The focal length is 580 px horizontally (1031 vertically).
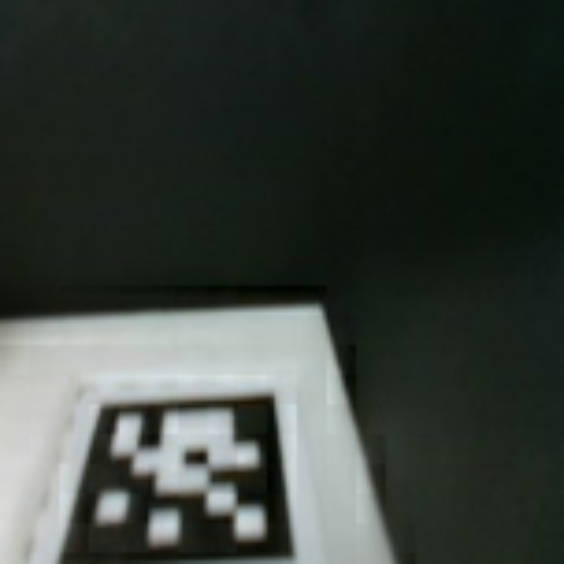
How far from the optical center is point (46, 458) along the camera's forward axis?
0.068 m

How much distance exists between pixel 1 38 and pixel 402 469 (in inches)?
2.76

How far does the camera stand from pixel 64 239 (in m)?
0.083

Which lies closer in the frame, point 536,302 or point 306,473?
point 306,473

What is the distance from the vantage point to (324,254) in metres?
0.089

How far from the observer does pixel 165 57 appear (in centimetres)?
8.1

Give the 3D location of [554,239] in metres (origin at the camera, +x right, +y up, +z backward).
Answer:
(0.042, 0.004, -0.093)

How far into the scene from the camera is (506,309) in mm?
94

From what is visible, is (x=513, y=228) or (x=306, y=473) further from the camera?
(x=513, y=228)

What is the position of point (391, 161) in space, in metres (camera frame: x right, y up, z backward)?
(0.016, 0.010, -0.088)

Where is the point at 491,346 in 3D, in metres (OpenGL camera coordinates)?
(0.033, -0.006, -0.095)

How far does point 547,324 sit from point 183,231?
5.8cm

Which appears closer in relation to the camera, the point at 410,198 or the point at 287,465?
the point at 287,465

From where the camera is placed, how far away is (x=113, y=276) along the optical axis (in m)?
0.085

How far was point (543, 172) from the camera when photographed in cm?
9.1

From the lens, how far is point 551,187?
92 millimetres

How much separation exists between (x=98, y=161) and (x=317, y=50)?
0.106ft

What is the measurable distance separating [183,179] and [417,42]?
3.5cm

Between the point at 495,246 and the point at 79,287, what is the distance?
0.206 feet

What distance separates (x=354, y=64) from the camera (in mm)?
85
